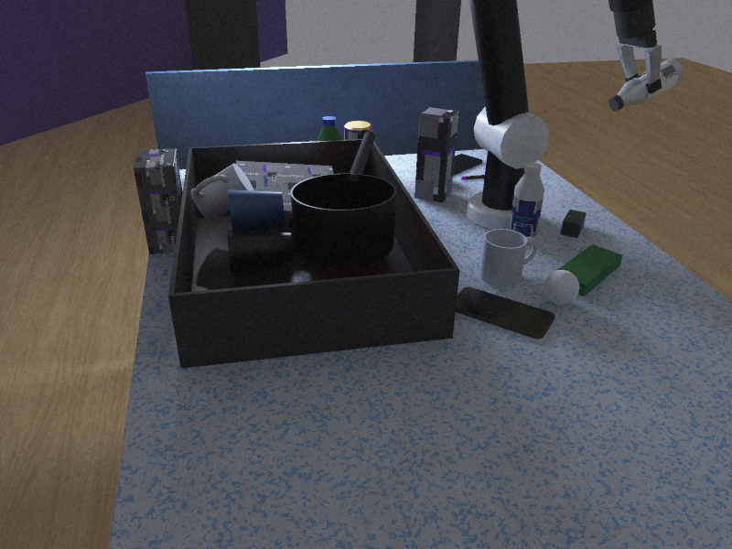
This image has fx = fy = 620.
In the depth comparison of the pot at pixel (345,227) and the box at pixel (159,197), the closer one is the pot.
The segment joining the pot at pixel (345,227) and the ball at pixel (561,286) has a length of 361 millimetres.
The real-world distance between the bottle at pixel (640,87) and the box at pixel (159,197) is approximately 957 millimetres.
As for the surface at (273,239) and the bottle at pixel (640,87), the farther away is the bottle at pixel (640,87).
